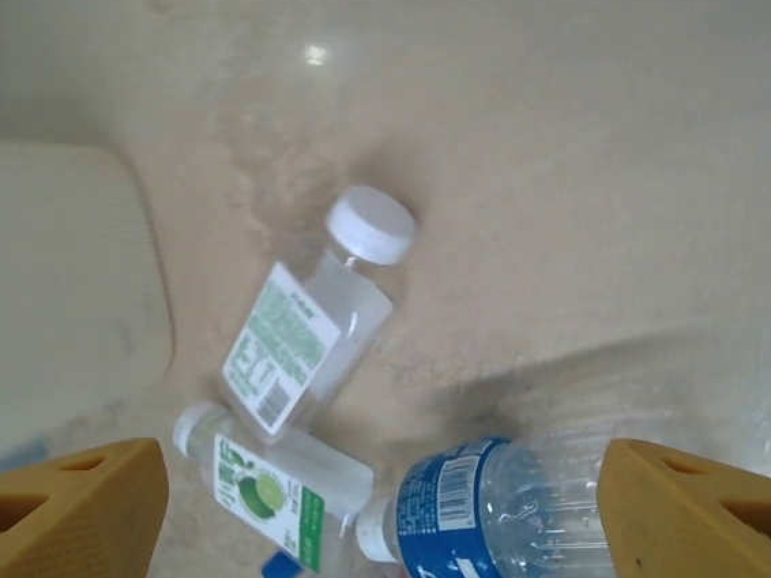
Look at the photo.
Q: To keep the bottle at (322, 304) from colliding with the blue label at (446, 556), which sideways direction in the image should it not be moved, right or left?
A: right
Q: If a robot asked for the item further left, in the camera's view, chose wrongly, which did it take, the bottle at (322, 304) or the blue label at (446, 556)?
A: the blue label
